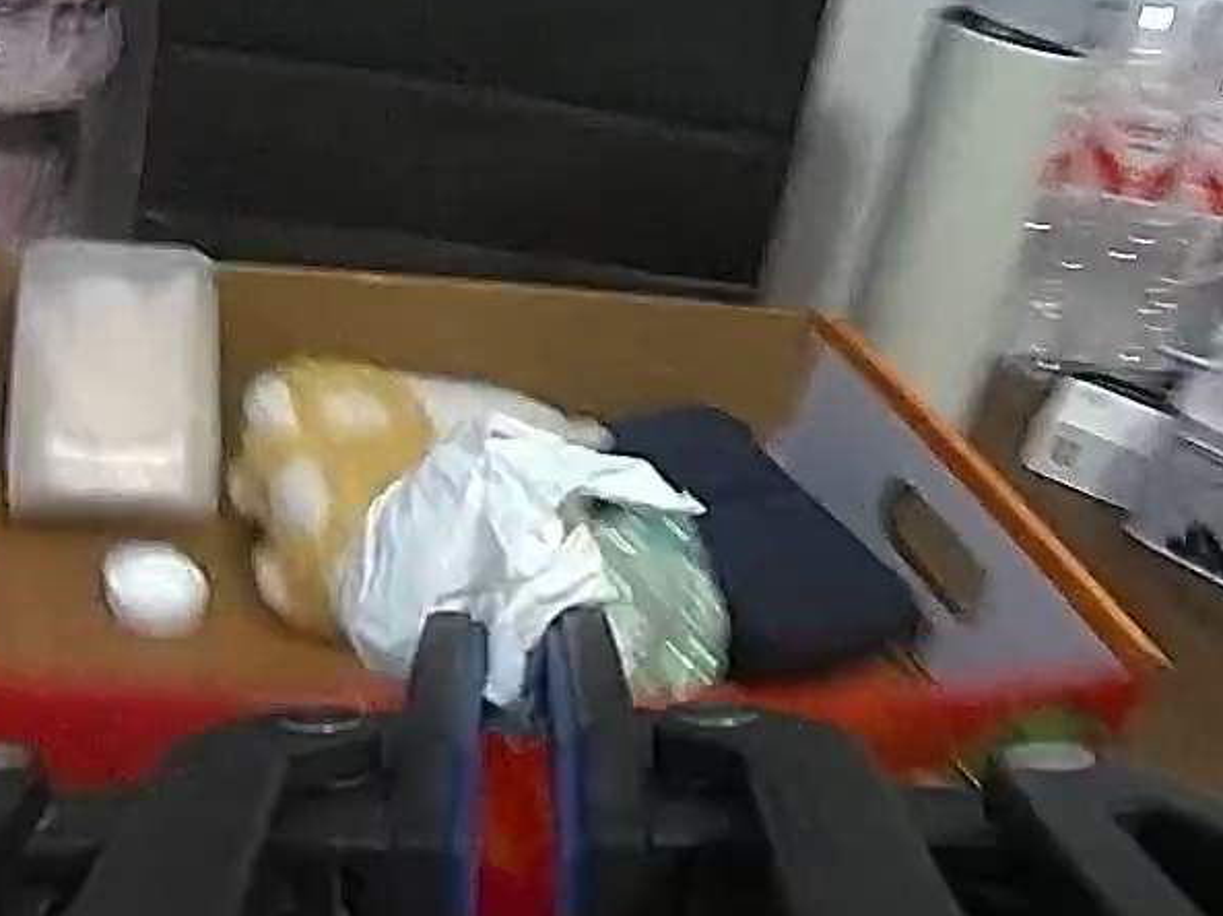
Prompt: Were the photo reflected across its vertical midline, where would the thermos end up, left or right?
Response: left

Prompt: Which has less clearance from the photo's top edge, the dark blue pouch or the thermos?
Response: the thermos

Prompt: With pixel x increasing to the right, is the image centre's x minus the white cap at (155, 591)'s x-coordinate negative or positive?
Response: positive

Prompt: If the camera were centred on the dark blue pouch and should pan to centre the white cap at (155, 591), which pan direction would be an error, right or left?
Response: right

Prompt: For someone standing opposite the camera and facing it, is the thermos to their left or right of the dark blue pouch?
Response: left

